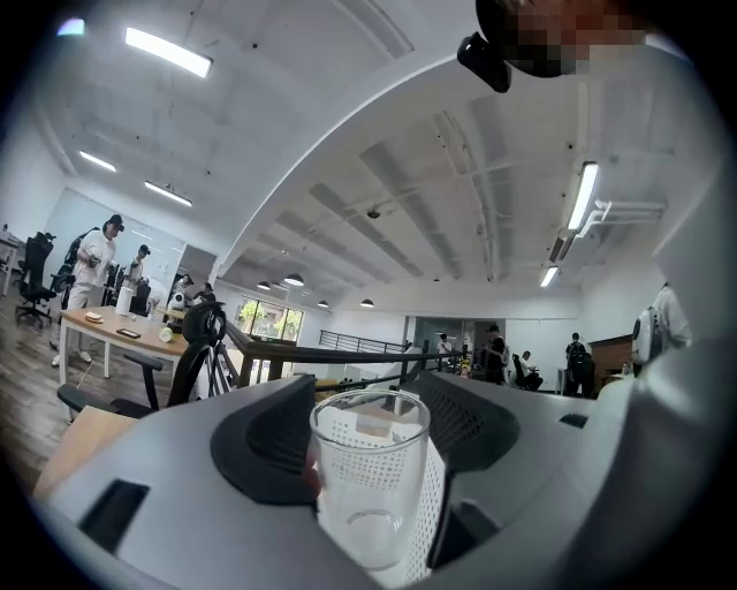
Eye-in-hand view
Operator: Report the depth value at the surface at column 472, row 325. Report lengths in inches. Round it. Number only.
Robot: 224
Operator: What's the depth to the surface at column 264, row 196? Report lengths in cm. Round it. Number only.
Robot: 338
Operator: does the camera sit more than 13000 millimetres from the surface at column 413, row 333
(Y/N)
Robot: N
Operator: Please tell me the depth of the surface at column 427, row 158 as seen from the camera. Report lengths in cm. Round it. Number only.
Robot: 214
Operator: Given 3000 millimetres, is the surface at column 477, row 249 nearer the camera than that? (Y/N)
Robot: N
